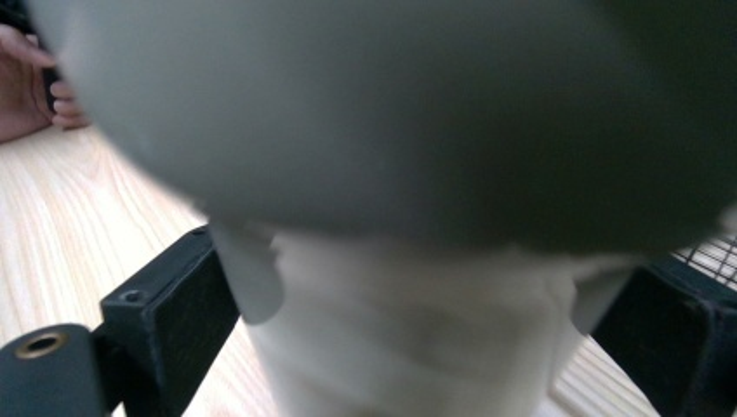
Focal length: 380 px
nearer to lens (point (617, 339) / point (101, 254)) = point (617, 339)
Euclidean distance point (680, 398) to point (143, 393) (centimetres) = 9
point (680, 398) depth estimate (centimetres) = 6
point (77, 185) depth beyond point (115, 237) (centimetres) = 4
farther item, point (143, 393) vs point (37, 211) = point (37, 211)
